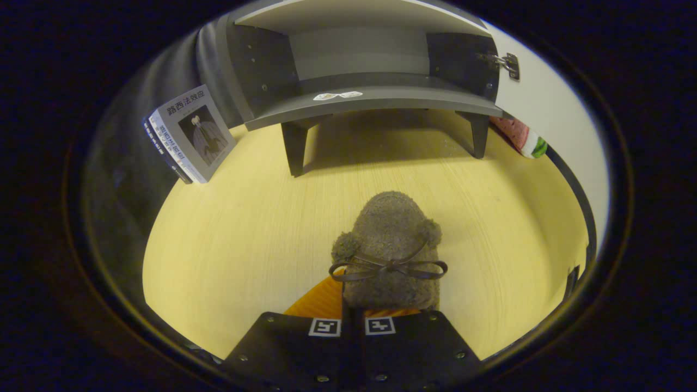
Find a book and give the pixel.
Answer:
[190,133]

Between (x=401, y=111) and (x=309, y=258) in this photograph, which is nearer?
(x=309, y=258)

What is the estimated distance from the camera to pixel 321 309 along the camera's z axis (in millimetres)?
87

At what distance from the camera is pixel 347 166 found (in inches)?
10.79

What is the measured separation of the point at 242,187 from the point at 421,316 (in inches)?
12.96

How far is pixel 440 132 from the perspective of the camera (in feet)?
1.054

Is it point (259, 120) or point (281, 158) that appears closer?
point (259, 120)

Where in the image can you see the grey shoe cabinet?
[359, 76]

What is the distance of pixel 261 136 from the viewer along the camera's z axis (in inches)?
15.57

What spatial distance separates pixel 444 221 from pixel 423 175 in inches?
3.51

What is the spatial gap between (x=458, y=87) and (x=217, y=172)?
1.829ft

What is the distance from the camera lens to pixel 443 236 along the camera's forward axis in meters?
0.184

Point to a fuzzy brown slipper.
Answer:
(389,245)

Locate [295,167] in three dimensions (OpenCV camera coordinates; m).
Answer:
(-0.090, -0.063, 0.264)

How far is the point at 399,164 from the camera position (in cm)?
26.5

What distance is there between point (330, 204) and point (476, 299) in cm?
22.5

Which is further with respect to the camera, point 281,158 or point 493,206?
point 281,158

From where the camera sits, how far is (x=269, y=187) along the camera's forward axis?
0.874 feet

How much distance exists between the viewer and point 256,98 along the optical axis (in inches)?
6.29

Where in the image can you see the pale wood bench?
[228,245]

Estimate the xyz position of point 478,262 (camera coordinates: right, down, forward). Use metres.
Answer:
(0.145, 0.079, 0.158)
